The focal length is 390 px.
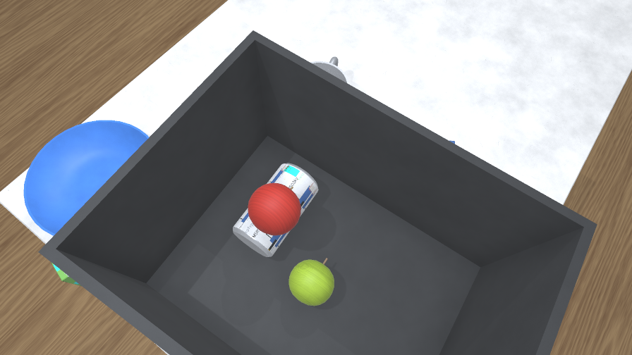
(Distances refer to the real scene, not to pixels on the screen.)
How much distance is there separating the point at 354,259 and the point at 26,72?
5.450 ft

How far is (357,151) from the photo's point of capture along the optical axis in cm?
49.4

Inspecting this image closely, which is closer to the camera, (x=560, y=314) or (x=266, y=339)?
(x=560, y=314)

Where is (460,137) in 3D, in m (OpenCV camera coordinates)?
(0.242, -0.067, 0.646)

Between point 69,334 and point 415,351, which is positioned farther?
point 69,334

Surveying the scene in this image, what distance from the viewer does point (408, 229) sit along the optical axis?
57.6 cm

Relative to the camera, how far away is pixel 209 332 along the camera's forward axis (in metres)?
0.498

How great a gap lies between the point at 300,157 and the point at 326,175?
0.164ft

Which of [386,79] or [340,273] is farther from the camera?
[386,79]

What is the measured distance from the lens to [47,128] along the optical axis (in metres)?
1.454

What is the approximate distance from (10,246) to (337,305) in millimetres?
1286

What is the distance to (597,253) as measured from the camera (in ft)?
4.507

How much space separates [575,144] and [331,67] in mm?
435

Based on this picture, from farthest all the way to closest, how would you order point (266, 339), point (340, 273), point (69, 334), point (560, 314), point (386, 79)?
point (69, 334) > point (386, 79) > point (340, 273) > point (266, 339) > point (560, 314)

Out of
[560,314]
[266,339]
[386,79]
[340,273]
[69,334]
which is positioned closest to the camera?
[560,314]

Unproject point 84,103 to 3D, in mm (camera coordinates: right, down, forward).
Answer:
(-904, -288, 1503)

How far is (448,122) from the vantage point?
0.656 meters

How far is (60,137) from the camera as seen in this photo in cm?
57.0

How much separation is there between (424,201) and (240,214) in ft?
0.866

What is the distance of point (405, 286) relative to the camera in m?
0.543

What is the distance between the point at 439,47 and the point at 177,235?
0.564 metres

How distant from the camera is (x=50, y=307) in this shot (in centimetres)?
121.3

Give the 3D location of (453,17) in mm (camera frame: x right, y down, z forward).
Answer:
(267, -313, 751)
